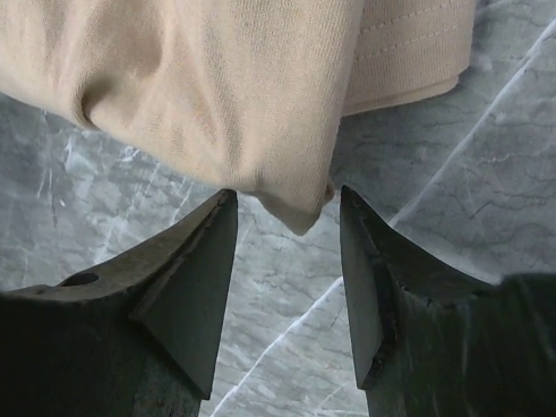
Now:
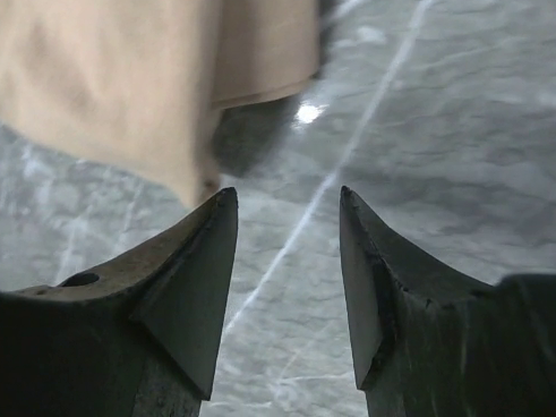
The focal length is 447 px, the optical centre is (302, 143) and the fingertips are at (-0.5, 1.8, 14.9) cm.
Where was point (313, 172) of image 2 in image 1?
[385, 201]
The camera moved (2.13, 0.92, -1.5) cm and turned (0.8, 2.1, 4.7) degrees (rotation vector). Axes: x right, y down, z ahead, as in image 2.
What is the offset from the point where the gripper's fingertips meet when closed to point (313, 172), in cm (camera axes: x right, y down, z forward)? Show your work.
Same point in image 1: (385, 201)
Lens distortion: small
With the camera's turn undone = (385, 201) rotated by (-0.8, -2.1, -4.7) degrees = (373, 201)
Disparity in x = 373 - 313 = 60 px
Pixels from centre = 373 - 302 = 71 px
Depth = (focal length * move right - pixels from centre * move ahead) / disparity = (447 * 2.13 - 71 * (-1.5)) / 60 = (952.11 - (-106.5)) / 60 = 1058.61 / 60 = 17.6 cm
Right of the camera = (x - centre x) * depth / focal length = (313 - 302) * 17.6 / 447 = 0.4 cm
Down from the camera = (y - centre y) * depth / focal length = (172 - 143) * 17.6 / 447 = 1.1 cm
From the fingertips = (right, down, depth) - fingertips = (0.4, 1.1, 17.6) - (-0.5, 1.8, 14.9) = (0.9, -0.7, 2.7) cm
If I closed now, would that point be between the fingertips? no
